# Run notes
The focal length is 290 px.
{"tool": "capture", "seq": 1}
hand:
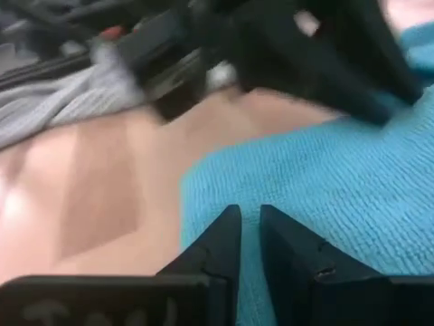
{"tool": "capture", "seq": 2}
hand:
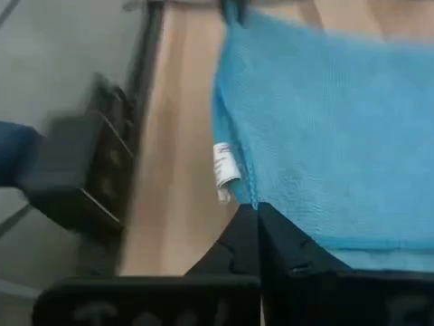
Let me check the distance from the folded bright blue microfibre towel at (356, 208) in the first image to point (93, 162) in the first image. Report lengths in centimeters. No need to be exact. About 18 centimeters apart.
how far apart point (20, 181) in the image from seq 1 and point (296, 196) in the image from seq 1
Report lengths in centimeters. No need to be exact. Looks like 21 centimeters.
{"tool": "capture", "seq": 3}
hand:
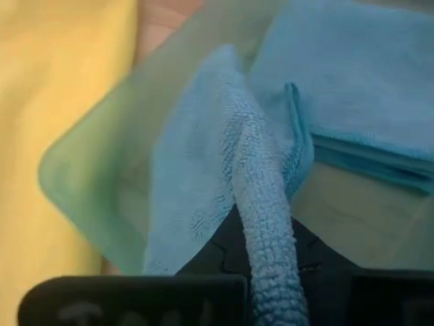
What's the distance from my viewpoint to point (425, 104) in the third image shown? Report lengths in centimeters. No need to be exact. The depth is 17 centimeters.
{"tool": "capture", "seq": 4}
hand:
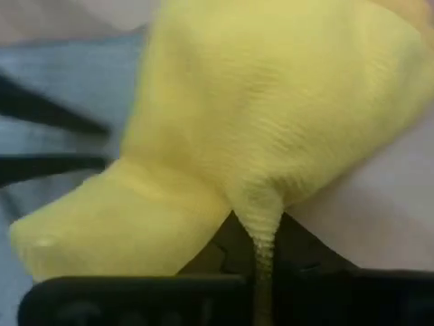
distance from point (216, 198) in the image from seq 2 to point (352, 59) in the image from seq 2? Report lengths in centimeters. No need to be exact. It comes to 14 centimeters.
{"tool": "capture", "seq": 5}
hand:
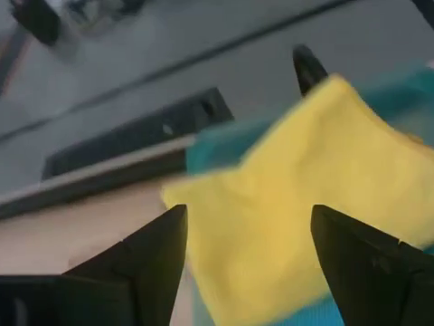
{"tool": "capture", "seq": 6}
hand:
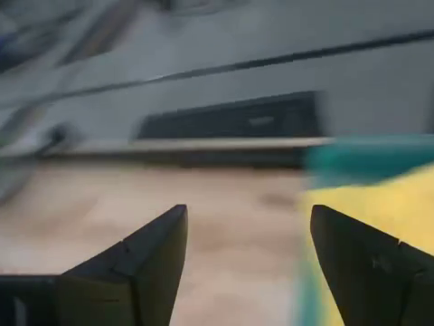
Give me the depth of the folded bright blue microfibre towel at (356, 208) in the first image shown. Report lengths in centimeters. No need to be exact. Looks like 11 centimeters.
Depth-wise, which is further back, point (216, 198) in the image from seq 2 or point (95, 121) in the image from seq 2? Point (216, 198) in the image from seq 2 sits farther back.
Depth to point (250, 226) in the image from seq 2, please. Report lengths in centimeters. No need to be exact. Around 8 centimeters.
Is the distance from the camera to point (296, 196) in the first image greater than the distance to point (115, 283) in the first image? yes
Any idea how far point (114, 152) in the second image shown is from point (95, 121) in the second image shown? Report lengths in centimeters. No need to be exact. Roughly 2 centimeters in a straight line.
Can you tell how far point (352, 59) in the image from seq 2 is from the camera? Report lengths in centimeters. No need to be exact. 21 centimeters.
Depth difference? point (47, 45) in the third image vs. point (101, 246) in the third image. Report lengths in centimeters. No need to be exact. 6 centimeters, approximately.
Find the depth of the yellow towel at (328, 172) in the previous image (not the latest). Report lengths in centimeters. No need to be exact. About 20 centimeters from the camera.
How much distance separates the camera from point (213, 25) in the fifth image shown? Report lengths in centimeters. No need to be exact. Looks like 206 centimeters.
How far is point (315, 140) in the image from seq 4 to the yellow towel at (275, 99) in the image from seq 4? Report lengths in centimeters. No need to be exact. Best guess: 2 centimeters.
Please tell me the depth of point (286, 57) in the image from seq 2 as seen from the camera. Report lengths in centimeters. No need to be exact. Depth: 21 centimeters.
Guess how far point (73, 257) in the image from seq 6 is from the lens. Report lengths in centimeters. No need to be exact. The camera is 37 centimeters from point (73, 257) in the image from seq 6.
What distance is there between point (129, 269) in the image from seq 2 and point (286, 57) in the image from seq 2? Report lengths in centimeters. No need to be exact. Just about 17 centimeters.
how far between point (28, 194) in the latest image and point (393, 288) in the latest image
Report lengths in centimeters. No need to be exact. I get 57 centimeters.
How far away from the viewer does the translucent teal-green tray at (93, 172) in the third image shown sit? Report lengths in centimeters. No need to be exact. 19 centimeters or so.
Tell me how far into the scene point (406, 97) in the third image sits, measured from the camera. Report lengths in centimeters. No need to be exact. Point (406, 97) in the third image sits about 18 centimeters away.
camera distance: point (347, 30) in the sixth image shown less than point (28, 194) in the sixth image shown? no
